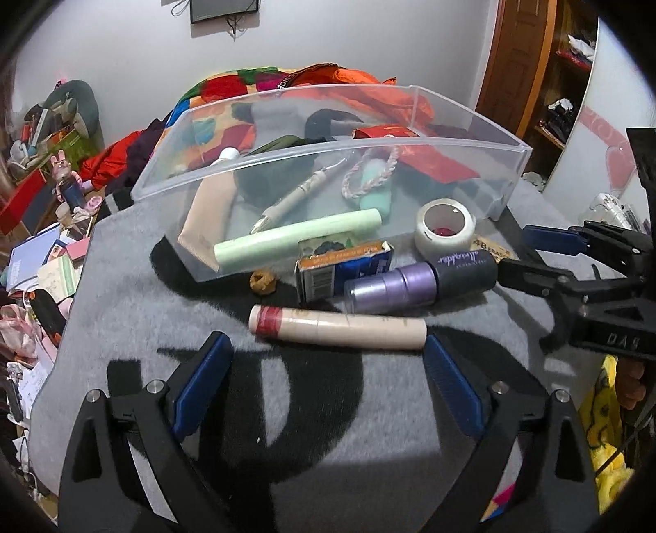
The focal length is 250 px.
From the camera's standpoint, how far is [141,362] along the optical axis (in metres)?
0.10

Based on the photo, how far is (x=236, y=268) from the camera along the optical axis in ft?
0.47

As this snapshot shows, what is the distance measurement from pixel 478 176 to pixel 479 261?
0.07m

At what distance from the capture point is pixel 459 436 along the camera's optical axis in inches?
3.34

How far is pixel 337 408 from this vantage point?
0.10 metres

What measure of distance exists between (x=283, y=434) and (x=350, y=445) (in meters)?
0.03

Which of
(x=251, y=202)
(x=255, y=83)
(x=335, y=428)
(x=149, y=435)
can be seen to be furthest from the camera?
(x=255, y=83)

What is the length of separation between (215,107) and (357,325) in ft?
0.74

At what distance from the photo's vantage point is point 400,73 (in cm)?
148.4

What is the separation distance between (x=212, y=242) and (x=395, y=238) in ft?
0.39

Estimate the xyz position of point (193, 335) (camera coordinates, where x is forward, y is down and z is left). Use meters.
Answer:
(0.118, 0.038, 0.073)

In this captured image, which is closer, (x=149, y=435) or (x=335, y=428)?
(x=149, y=435)

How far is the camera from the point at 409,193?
0.14 meters

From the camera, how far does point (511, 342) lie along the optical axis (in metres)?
0.12

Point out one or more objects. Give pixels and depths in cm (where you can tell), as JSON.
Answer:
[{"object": "blue-orange box", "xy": [340, 271], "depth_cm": 12.3}, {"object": "green tube", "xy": [295, 238], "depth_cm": 14.2}, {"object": "beige tube", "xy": [336, 332], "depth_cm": 11.0}, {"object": "purple-black bottle", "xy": [418, 281], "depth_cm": 11.9}, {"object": "clear plastic bin", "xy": [369, 152]}, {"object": "wooden shelf", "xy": [545, 70]}]

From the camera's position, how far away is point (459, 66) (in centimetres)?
146.0

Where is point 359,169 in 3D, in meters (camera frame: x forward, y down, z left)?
(0.117, -0.047, -0.015)

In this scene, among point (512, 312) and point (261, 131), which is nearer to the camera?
point (512, 312)
